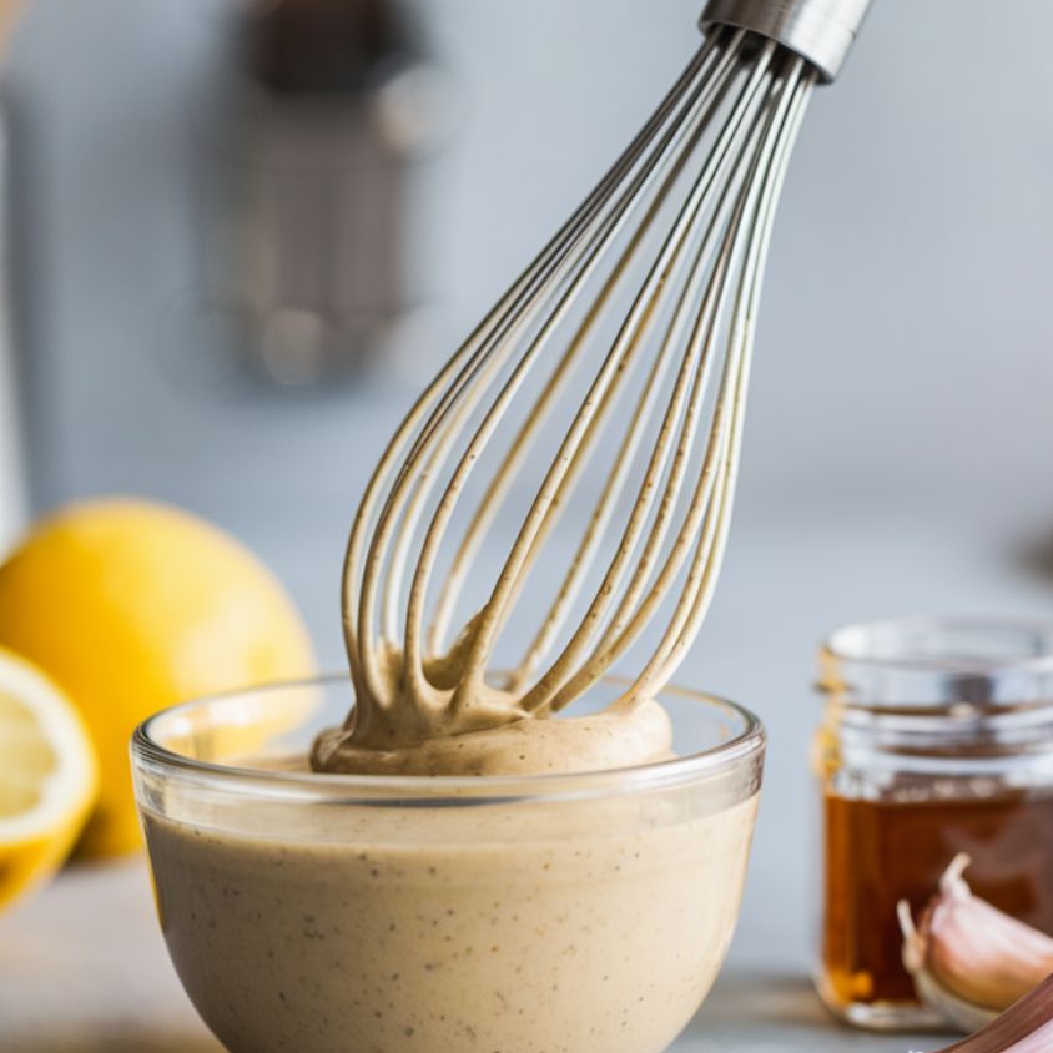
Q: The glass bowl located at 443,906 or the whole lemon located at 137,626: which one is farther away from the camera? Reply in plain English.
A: The whole lemon is the farther one.
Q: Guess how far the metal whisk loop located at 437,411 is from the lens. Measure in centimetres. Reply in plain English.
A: Around 54 cm.
